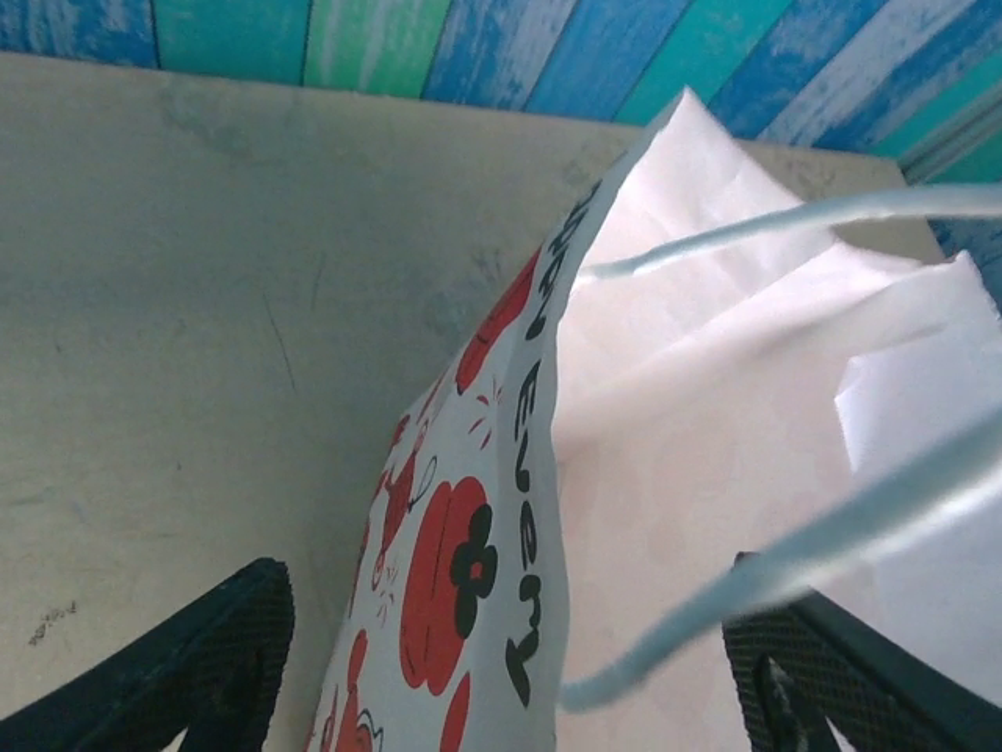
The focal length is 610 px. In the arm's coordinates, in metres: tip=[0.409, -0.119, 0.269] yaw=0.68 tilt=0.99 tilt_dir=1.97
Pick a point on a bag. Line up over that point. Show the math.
Bag: at (470, 564)
Spot straight below the gripper: (360, 638)
Gap right in the picture ~ 0.012 m
Gap up in the picture ~ 0.013 m
Picture right, in the arm's axes = (cos(yaw), sin(yaw)) = (cos(0.68), sin(0.68)) = (0.778, 0.629)
Picture up, in the arm's axes = (-sin(yaw), cos(yaw)) = (-0.629, 0.778)
Move = gap right * picture right + gap up * picture up = 0.012 * (0.778, 0.629) + 0.013 * (-0.629, 0.778) = (0.001, 0.018) m
New position = tip + move = (0.409, -0.119) + (0.001, 0.018) = (0.410, -0.101) m
Length of the move = sqrt(0.001**2 + 0.018**2) = 0.018 m
Lined up before the move (within 0.02 m)? 0.018 < 0.02, so yes
